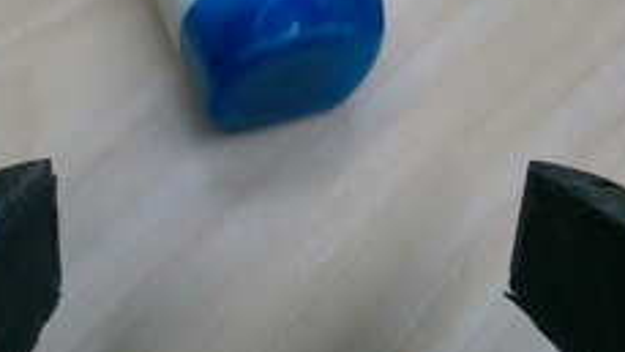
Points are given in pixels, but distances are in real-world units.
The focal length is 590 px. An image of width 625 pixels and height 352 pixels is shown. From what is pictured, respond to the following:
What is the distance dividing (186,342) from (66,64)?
0.079 m

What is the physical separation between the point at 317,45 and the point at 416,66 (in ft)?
0.158

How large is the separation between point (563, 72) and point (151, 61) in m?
0.113

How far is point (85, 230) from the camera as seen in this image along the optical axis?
0.129 m

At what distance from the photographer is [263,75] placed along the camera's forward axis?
12.6 cm

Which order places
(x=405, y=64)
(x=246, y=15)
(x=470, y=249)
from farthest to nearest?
(x=405, y=64) > (x=470, y=249) > (x=246, y=15)

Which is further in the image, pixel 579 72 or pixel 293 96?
pixel 579 72

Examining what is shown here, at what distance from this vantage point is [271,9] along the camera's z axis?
12.2 cm

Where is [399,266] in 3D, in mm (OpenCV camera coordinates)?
(19, 20, 138)

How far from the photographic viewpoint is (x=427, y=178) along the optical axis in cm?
15.0

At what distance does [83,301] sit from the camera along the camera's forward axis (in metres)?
0.123

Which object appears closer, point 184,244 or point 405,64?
point 184,244

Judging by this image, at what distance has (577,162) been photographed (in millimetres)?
159

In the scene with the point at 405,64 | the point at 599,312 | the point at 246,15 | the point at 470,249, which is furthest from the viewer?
the point at 405,64

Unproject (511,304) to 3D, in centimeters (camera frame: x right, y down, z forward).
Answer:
(4.3, 2.8, 13.9)

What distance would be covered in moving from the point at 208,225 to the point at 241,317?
0.022 m

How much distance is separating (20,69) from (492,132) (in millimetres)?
123

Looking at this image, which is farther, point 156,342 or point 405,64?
point 405,64

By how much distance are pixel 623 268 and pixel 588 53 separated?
114 millimetres

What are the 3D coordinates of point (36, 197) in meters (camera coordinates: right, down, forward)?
(-0.039, 0.003, 0.080)

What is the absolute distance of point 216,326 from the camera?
12.5cm

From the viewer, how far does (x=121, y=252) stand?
12.9cm

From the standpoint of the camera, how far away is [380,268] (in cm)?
13.7
